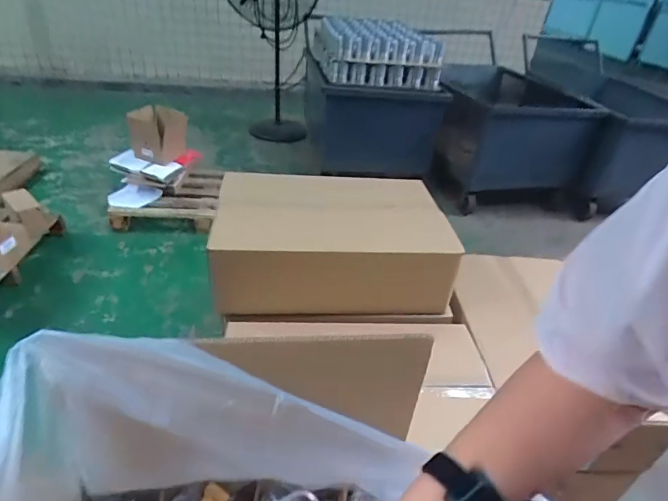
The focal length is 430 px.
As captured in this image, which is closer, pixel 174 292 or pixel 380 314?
pixel 380 314

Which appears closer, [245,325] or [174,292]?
[245,325]

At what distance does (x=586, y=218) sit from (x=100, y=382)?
100.92 inches

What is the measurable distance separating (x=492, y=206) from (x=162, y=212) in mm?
1708

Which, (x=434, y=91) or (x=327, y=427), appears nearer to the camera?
(x=327, y=427)

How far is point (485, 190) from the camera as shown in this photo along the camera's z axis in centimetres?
226.2

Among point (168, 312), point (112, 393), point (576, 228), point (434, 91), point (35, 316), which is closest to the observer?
point (112, 393)

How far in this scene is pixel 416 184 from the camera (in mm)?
1252

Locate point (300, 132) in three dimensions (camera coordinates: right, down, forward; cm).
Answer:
(-21.4, -75.2, 274.8)

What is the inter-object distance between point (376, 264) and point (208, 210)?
139.1cm

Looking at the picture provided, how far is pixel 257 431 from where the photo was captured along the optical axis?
1.245ft

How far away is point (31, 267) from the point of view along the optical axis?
70.17 inches

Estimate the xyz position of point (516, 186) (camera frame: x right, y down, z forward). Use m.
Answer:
(0.963, -0.339, 2.274)

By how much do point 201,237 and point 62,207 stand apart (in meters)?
0.770

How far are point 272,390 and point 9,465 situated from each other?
216 mm

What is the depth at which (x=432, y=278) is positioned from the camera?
1020mm

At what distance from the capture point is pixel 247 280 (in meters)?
0.962

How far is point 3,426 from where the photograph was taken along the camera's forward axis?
1.101ft

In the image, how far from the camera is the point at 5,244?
162.8cm

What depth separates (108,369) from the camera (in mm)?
368

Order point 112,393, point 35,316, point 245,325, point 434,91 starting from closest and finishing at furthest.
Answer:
1. point 112,393
2. point 245,325
3. point 35,316
4. point 434,91

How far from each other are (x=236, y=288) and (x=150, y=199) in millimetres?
1430

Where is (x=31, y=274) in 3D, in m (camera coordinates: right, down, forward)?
(-1.230, 0.096, 1.744)
